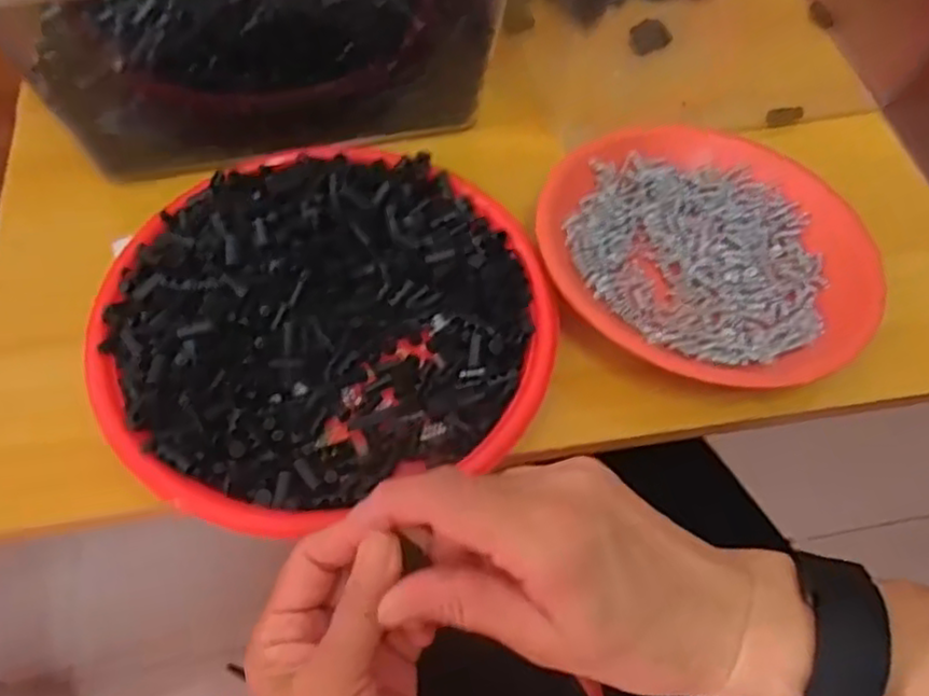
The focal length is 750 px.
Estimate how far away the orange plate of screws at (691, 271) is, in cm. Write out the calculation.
Edges: (542, 255), (880, 255)
Actual span ≈ 19.9 cm
Span in pixels = 880 − 542 = 338 px
Depth = focal length × actual span / span in pixels = 750 × 19.9 / 338 = 44.2 cm
